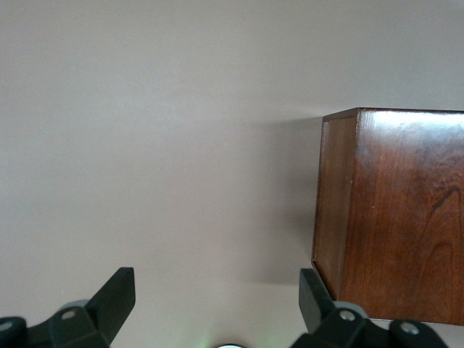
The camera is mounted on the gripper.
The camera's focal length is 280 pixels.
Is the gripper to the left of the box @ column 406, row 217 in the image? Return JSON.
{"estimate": true}
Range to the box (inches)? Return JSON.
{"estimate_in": 17.1}
